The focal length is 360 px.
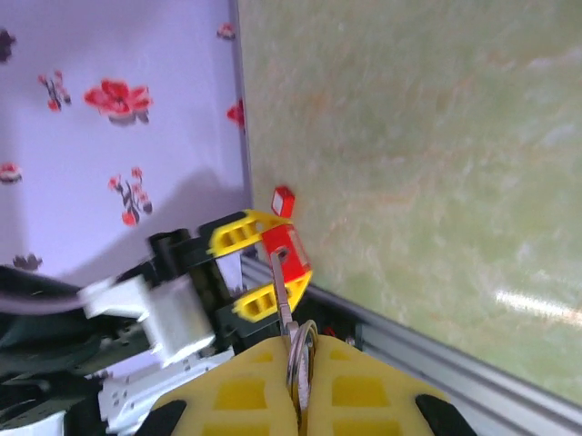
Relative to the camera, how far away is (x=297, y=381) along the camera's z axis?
0.07 m

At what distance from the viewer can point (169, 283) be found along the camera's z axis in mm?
195

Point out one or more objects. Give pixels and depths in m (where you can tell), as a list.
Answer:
- key (281,293): 0.095 m
- ring (297,356)

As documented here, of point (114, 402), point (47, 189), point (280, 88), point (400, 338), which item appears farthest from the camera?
point (47, 189)

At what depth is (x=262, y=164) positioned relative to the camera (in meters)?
0.68

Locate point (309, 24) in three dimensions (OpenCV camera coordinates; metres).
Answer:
(0.022, -0.270, 0.489)

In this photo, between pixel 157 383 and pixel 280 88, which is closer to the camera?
pixel 157 383

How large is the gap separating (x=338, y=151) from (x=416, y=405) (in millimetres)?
433

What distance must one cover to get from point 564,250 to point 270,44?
1.686 ft

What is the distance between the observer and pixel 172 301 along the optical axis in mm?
192

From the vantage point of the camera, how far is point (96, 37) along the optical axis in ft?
2.13

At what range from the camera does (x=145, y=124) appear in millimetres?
708

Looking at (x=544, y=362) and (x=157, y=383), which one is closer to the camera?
(x=544, y=362)

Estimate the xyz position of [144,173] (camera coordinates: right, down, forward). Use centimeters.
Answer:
(-30.3, -9.1, 71.6)

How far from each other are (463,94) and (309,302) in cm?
36.2

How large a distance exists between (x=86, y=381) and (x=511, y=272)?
36.4 centimetres

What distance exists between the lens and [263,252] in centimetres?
73.1

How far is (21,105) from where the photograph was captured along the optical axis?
60.6 centimetres
